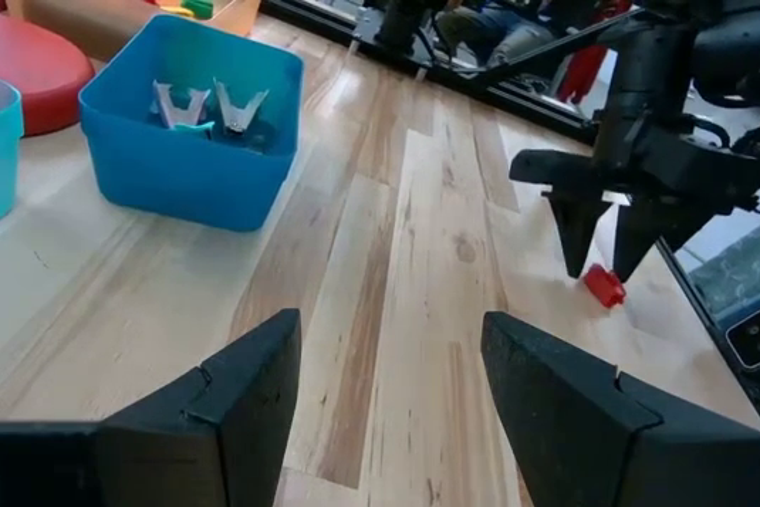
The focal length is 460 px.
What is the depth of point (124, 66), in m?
0.310
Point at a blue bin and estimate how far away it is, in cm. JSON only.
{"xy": [202, 185], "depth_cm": 28.5}
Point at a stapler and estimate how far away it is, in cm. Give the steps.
Location: (605, 289)
Opposite edges: (588, 269), (622, 303)
Span in the image = sqrt((622 - 588)**2 + (303 - 269)**2) = 48 px
Real span ~ 4.1 cm
Depth = focal length * real span / span in the image = 460 * 4.1 / 48 = 39.3 cm
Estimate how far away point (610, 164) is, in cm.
36.8
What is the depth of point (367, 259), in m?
0.343
